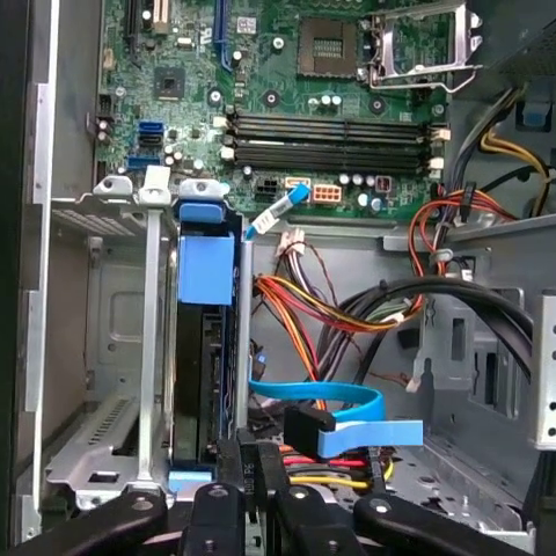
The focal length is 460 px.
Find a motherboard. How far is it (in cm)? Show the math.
Position in the image: (312, 71)
Edge pixels: (97, 105), (445, 110)
Apparent size = √((445 - 97)² + (110 - 105)²) = 348 px
Actual size ≈ 24.5 cm
Depth = focal length · actual size / apparent size = 460 · 24.5 / 348 = 32.4 cm
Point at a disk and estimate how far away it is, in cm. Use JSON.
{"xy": [202, 348], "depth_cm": 18.5}
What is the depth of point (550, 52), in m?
0.27
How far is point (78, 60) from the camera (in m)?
0.27
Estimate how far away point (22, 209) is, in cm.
16.4
